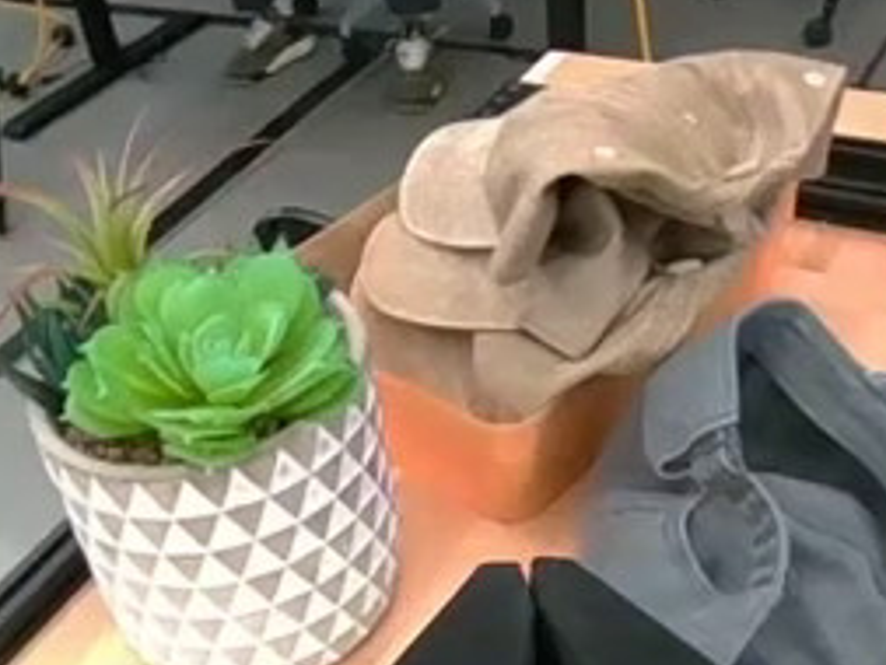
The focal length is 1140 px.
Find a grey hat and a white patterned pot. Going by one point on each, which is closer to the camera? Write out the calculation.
Grey hat: at (807, 481), depth ≈ 48.6 cm
White patterned pot: at (246, 551), depth ≈ 41.5 cm
Comparison: 41.5 < 48.6
Answer: white patterned pot
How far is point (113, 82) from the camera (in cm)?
314.5
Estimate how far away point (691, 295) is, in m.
0.50
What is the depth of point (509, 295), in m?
0.52
